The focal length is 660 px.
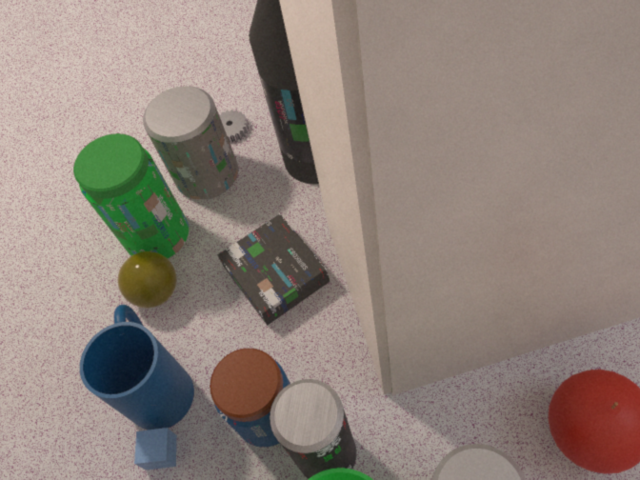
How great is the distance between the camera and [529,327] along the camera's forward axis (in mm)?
545

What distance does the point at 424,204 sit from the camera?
0.34 meters

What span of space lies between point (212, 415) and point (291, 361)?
0.09 meters

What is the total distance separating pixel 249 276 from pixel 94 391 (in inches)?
7.24

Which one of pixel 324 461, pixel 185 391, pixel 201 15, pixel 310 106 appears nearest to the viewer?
pixel 310 106

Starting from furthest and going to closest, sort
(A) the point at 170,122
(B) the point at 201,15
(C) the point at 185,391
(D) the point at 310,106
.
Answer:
(B) the point at 201,15
(A) the point at 170,122
(C) the point at 185,391
(D) the point at 310,106

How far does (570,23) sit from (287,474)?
453 mm

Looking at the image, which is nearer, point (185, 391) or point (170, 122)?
point (185, 391)

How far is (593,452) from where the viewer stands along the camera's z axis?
0.50 m

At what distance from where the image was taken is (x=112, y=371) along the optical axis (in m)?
0.59

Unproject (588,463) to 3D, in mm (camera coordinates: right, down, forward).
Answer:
(210, 175, 507)

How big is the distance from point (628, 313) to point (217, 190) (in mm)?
434

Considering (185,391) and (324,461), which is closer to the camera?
(324,461)

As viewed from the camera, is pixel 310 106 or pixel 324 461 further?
pixel 324 461

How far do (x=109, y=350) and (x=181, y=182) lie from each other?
0.21 meters

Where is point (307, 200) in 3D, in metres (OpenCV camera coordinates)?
(-0.014, -0.043, 0.721)

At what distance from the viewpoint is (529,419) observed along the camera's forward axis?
574 mm

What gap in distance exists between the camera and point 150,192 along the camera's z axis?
61.9 cm

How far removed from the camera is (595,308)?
0.55 metres

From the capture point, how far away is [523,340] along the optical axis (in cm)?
57.0

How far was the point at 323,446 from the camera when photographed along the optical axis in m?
0.46

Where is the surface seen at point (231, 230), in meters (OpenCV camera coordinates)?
(-0.095, -0.010, 0.713)

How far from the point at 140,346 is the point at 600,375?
0.40 m
